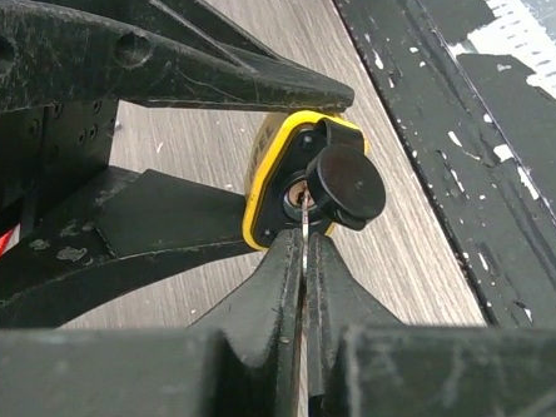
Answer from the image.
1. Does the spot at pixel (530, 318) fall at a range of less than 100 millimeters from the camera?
no
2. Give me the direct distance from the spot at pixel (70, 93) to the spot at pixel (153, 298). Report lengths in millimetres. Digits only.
282
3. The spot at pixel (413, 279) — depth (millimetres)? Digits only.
335
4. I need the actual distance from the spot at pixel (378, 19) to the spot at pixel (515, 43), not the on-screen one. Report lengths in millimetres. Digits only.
111
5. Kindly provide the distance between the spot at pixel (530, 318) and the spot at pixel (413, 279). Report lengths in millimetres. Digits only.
70
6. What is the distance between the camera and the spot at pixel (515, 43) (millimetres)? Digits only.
384
